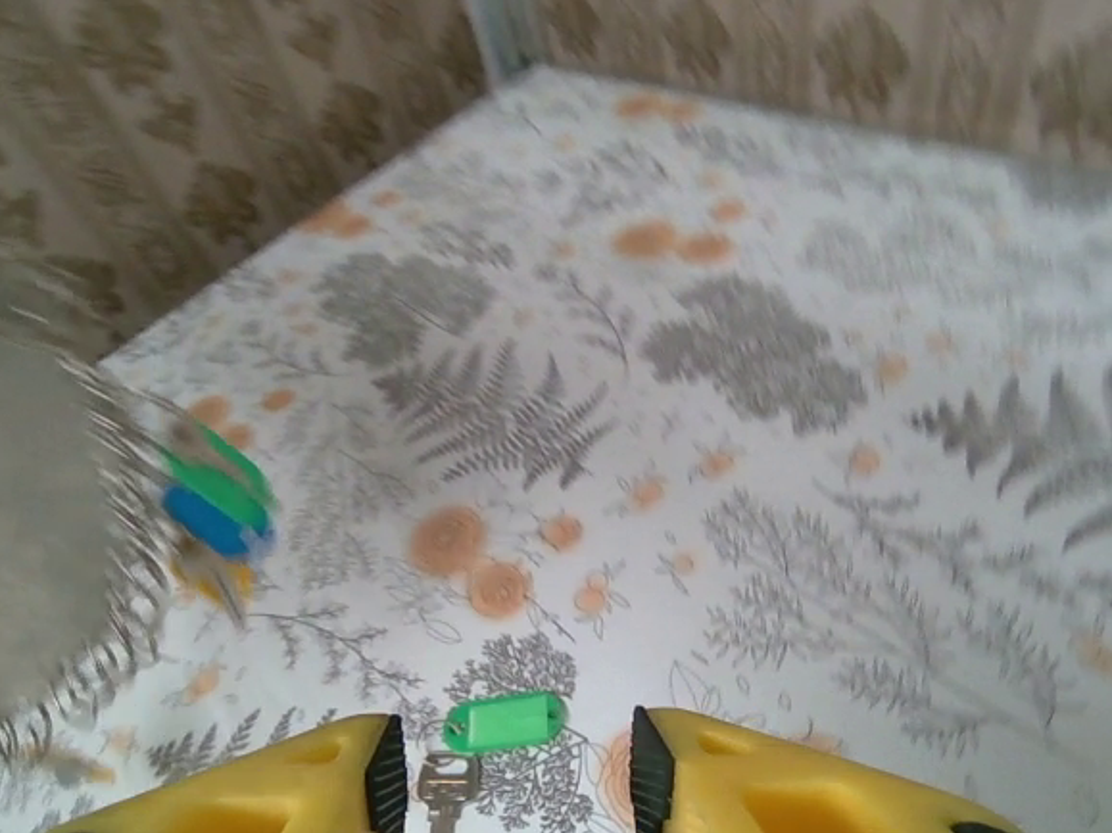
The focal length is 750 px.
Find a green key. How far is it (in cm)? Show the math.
Pixel: (479, 728)
Endpoints: (445, 732), (564, 714)
Apparent span = sqrt((564 - 445)^2 + (732 - 714)^2) = 120 px
Real span ≈ 4.9 cm
Distance = focal length * real span / apparent span = 750 * 4.9 / 120 = 30.6 cm
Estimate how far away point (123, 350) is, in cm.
56.7
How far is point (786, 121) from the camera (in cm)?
51.8
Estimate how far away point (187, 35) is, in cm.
57.4
